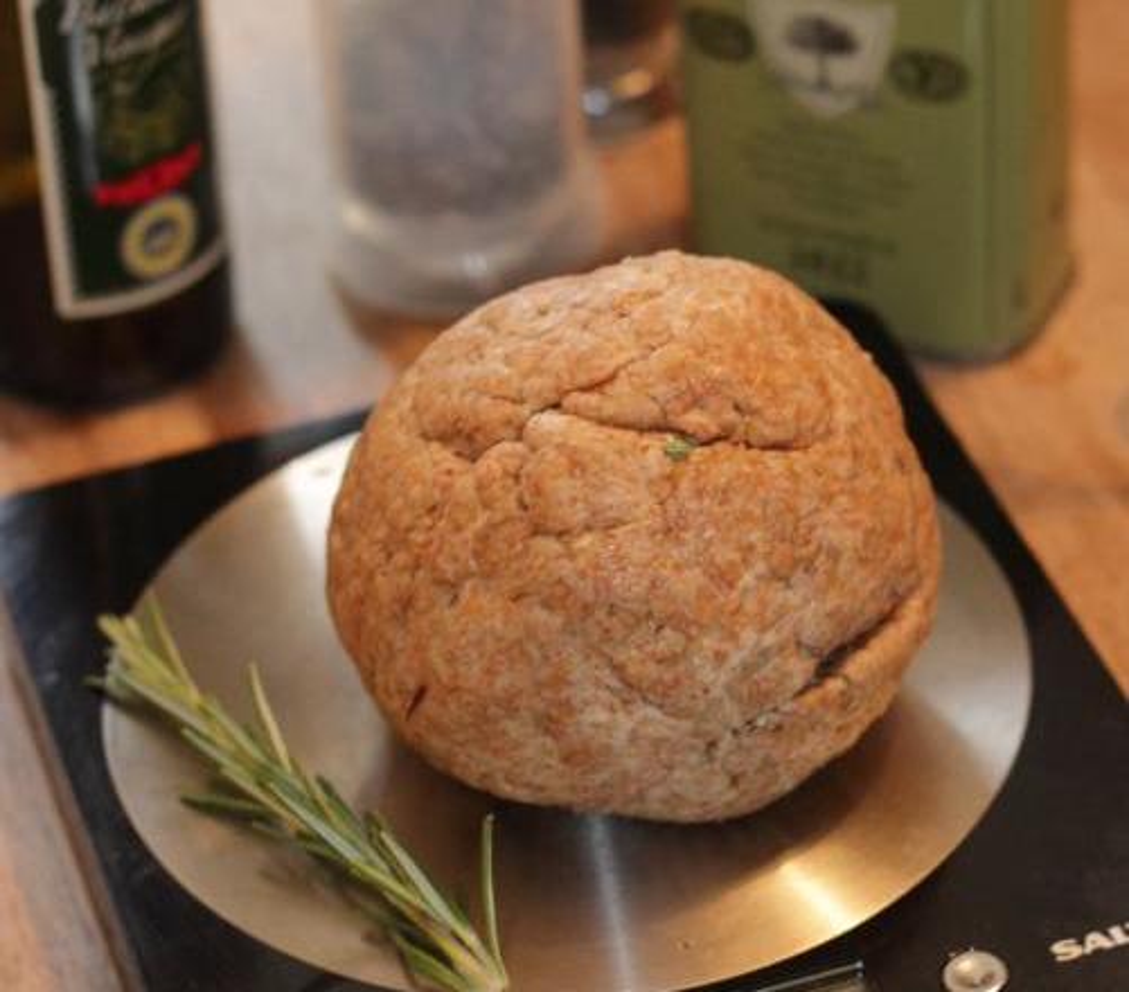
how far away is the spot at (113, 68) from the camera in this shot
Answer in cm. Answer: 83
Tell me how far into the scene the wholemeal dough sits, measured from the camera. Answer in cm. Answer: 68
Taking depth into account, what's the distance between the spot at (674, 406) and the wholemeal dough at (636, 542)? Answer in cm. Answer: 3
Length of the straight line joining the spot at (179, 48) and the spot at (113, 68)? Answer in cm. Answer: 2
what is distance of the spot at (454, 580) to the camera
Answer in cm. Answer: 69
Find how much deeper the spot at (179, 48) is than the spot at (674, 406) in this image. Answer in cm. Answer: 15
